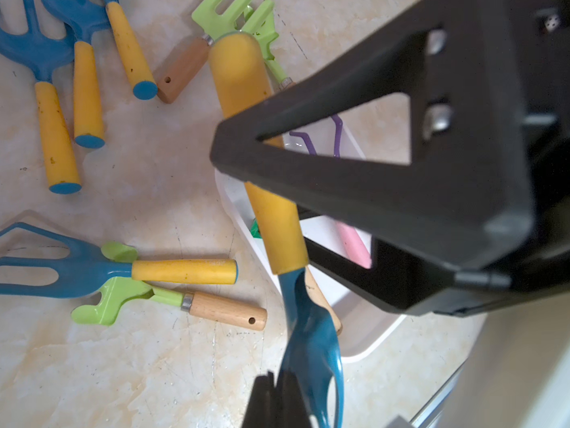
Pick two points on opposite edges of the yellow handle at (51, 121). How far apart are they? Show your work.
Physical size: about 10.7 cm
Edges: (43, 81), (66, 193)
Size in the image = sqrt((66 - 43)^2 + (193 - 81)^2) = 114 px
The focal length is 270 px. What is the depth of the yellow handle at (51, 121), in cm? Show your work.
Depth = focal length * physical size / size in the image = 270 * 10.7 / 114 = 25.3 cm
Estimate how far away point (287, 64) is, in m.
0.377
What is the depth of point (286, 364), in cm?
11.4
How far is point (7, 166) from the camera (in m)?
0.261
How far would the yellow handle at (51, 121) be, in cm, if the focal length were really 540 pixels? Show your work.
Depth = focal length * physical size / size in the image = 540 * 10.7 / 114 = 50.7 cm
